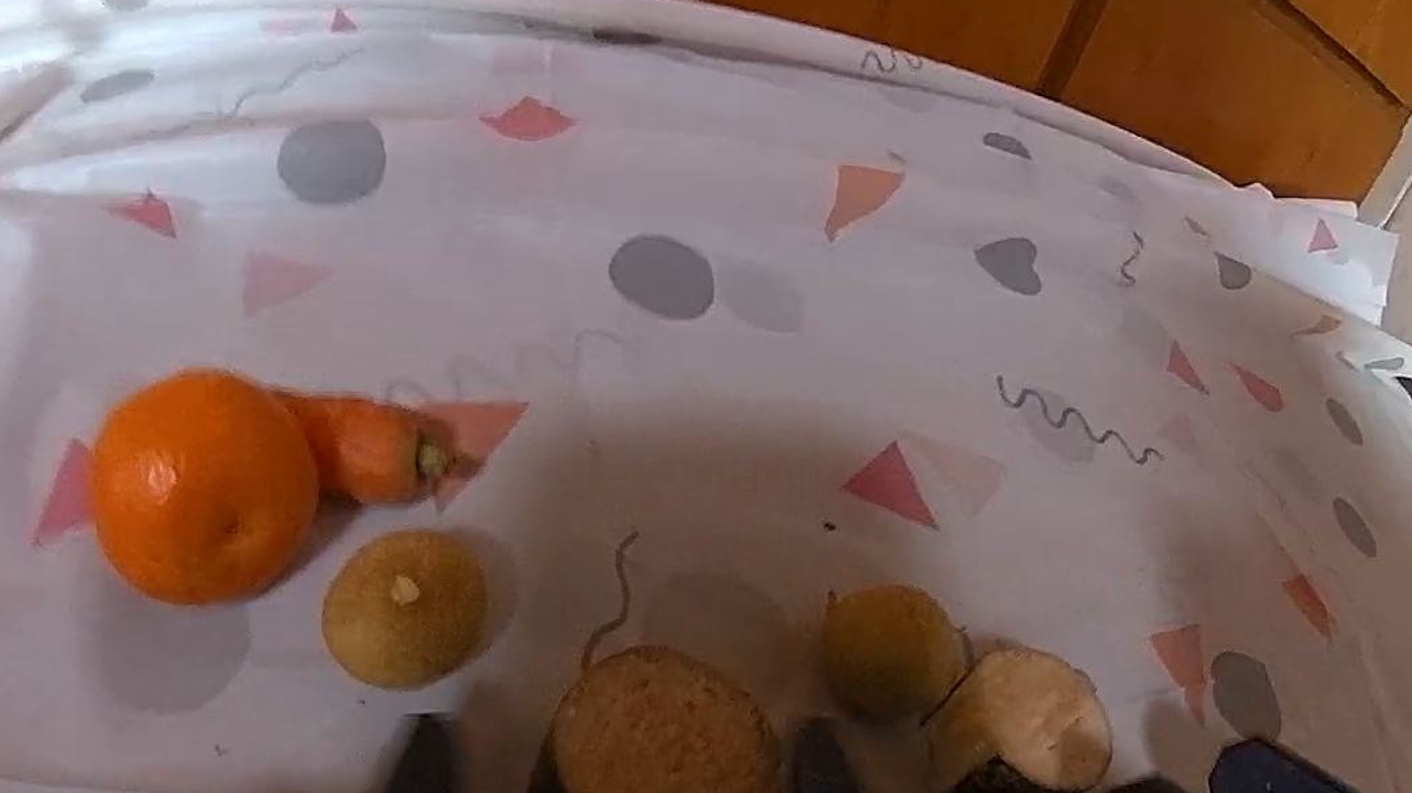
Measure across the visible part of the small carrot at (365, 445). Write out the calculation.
Real size ≈ 2.0 cm
Edge pixels: (363, 503), (368, 399)
Apparent size = sqrt((368 - 363)^2 + (503 - 399)^2) = 104 px
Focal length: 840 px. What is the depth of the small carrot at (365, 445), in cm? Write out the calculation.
Depth = focal length * real size / apparent size = 840 * 2.0 / 104 = 16.2 cm
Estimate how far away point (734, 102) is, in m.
0.29
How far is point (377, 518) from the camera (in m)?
0.16
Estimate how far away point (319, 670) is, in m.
0.14
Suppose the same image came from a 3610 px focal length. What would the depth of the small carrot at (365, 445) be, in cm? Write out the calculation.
Depth = focal length * real size / apparent size = 3610 * 2.0 / 104 = 69.4 cm
